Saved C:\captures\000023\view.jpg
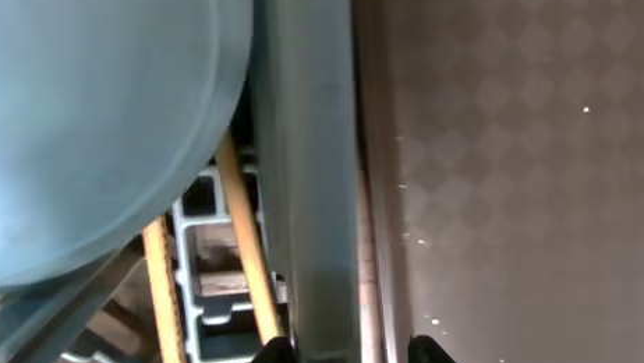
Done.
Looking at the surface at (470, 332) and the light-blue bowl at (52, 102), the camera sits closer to the light-blue bowl at (52, 102).
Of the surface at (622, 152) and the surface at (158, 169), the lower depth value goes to the surface at (158, 169).
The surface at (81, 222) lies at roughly 8.2 cm from the camera.
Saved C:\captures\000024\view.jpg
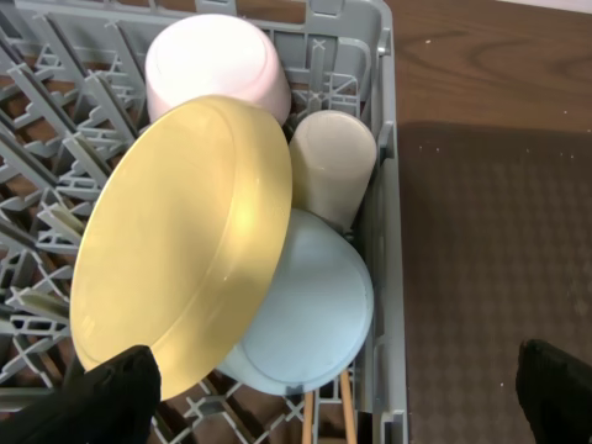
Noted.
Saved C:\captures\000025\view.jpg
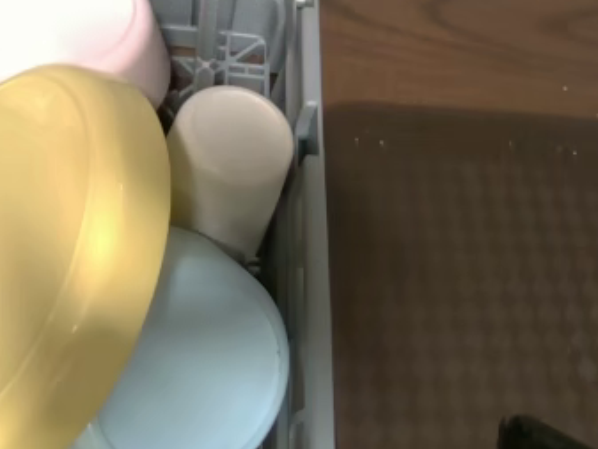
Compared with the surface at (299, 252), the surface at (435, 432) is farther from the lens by 7.0 cm.
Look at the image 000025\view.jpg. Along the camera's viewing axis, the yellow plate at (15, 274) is 18.4 cm out.
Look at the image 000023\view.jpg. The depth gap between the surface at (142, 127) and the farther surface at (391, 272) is 9.4 cm.
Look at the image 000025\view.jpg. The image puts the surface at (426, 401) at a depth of 34.0 cm.
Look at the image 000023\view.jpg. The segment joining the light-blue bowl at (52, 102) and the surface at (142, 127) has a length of 1.3 cm.
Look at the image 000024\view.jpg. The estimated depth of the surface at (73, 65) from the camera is 37.0 cm.
